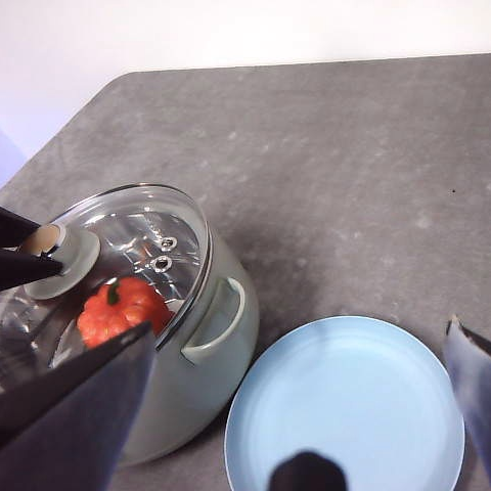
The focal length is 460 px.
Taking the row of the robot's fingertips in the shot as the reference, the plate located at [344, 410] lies below it.
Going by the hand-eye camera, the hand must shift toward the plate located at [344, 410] down.
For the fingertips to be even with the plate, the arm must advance 0.212 m.
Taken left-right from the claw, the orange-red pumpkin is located 0.163 m left.
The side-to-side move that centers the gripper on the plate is 0.039 m right.
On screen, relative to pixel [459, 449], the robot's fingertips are higher.
